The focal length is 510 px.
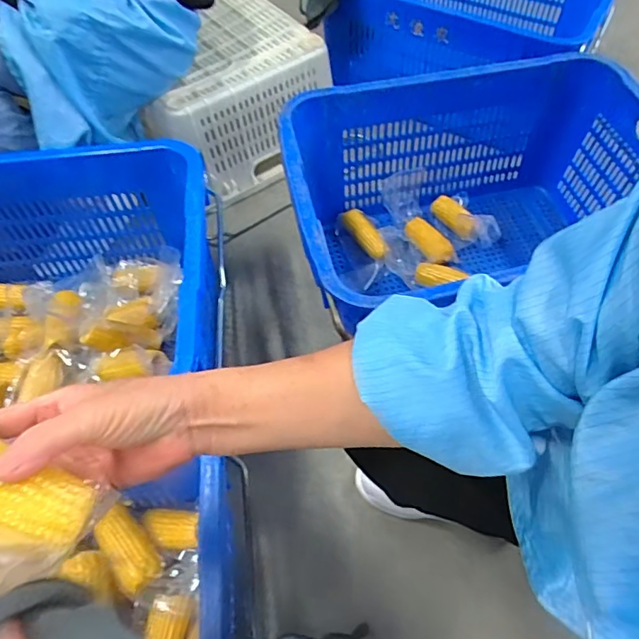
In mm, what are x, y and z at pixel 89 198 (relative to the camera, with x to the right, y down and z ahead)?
(-368, -198, 837)

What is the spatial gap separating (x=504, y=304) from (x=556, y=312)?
0.044 m

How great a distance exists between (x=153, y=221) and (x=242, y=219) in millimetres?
220

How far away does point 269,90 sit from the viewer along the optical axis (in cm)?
96.9

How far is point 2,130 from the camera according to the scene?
2.496ft

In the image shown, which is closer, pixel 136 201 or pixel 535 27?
pixel 136 201

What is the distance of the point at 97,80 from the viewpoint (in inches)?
31.25

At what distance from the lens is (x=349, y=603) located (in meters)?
0.700

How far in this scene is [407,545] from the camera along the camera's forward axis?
0.742 metres

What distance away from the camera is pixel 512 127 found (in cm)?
95.8

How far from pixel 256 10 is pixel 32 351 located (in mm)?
820

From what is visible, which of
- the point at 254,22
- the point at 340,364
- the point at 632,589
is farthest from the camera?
the point at 254,22

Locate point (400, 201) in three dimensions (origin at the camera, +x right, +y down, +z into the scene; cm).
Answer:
(16.8, -24.6, 102.9)

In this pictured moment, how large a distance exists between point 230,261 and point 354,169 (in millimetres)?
296

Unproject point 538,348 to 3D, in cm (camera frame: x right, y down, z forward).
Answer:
(12.6, 1.6, 28.9)

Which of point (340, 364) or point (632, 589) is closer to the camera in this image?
point (632, 589)

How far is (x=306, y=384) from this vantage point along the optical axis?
352 millimetres

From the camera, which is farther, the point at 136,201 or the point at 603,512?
the point at 136,201

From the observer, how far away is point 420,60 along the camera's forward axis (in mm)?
1074

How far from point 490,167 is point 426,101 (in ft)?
0.794

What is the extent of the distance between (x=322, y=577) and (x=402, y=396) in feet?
1.566

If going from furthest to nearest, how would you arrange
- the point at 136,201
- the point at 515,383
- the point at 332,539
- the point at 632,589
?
1. the point at 136,201
2. the point at 332,539
3. the point at 515,383
4. the point at 632,589

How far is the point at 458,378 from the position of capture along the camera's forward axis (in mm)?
327
